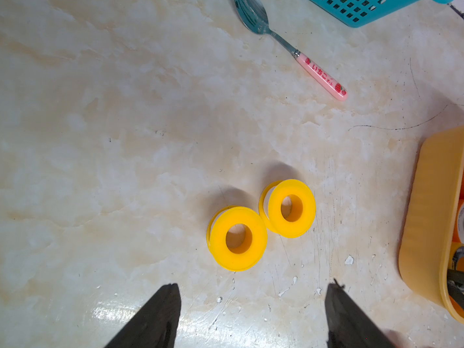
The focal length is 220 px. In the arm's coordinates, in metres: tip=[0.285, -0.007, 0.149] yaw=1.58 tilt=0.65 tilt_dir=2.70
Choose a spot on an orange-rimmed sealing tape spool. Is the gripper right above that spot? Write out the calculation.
Orange-rimmed sealing tape spool: pixel (237, 258)
Where the gripper would land: (209, 246)
Error right in the picture ≈ 0.026 m
Error up in the picture ≈ -0.012 m
Picture right, in the arm's axes = (cos(yaw), sin(yaw)) = (cos(1.58), sin(1.58)) = (-0.009, 1.000)
Picture up, in the arm's axes = (-sin(yaw), cos(yaw)) = (-1.000, -0.009)
Move = error right × picture right + error up × picture up = 0.026 × (-0.009, 1.000) + (-0.012) × (-1.000, -0.009) = (0.012, 0.026) m
Goal = tip + move = (0.285, -0.007) + (0.012, 0.026) = (0.297, 0.019) m
Length of the move = √(0.012² + 0.026²) = 0.029 m
Lined up (within 0.02 m)? 0.029 ≥ 0.02, so no
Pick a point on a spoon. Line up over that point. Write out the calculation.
Spoon: pixel (252, 13)
Where the gripper would land: (209, 246)
Error right in the picture ≈ 0.044 m
Error up in the picture ≈ 0.228 m
Picture right, in the arm's axes = (cos(yaw), sin(yaw)) = (cos(1.58), sin(1.58)) = (-0.009, 1.000)
Picture up, in the arm's axes = (-sin(yaw), cos(yaw)) = (-1.000, -0.009)
Move = error right × picture right + error up × picture up = 0.044 × (-0.009, 1.000) + 0.228 × (-1.000, -0.009) = (-0.228, 0.042) m
Goal = tip + move = (0.285, -0.007) + (-0.228, 0.042) = (0.057, 0.035) m
Length of the move = √((-0.228)² + 0.042²) = 0.232 m
Lined up before the move (within 0.02 m)? 0.232 ≥ 0.02, so no
